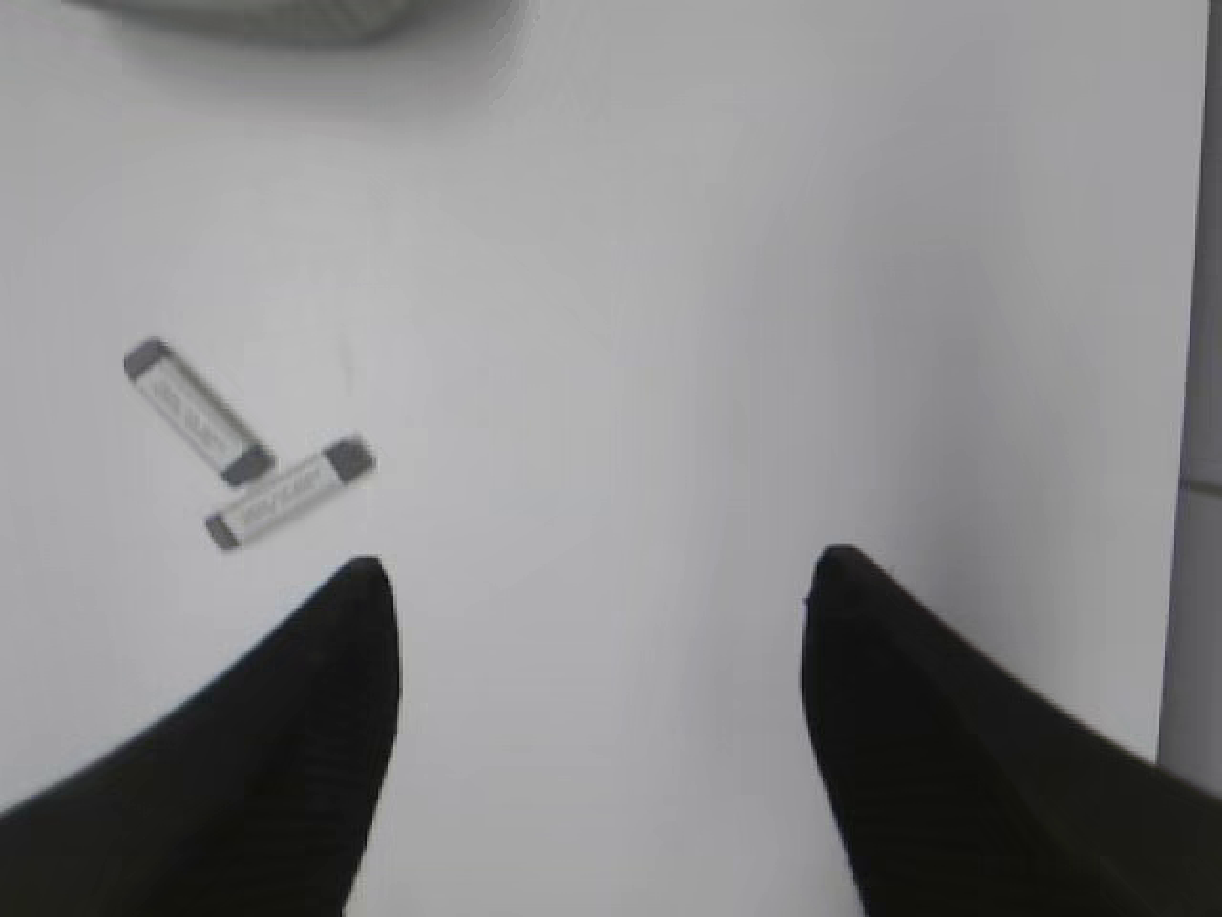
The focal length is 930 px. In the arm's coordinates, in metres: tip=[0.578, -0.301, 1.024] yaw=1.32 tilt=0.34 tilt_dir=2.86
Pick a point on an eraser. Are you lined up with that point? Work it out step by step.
Eraser: at (163, 377)
Where the gripper would land: (587, 436)
Offset right in the picture ≈ -0.151 m
Offset up in the picture ≈ 0.023 m
Picture right, in the arm's axes = (cos(yaw), sin(yaw)) = (cos(1.32), sin(1.32)) = (0.248, 0.969)
Picture up, in the arm's axes = (-sin(yaw), cos(yaw)) = (-0.969, 0.248)
Move = offset right × picture right + offset up × picture up = -0.151 × (0.248, 0.969) + 0.023 × (-0.969, 0.248) = (-0.060, -0.141) m
Goal = tip + move = (0.578, -0.301) + (-0.060, -0.141) = (0.518, -0.442) m
Length of the move = √((-0.060)² + (-0.141)²) = 0.153 m
Lined up (within 0.02 m)? 0.153 ≥ 0.02, so no
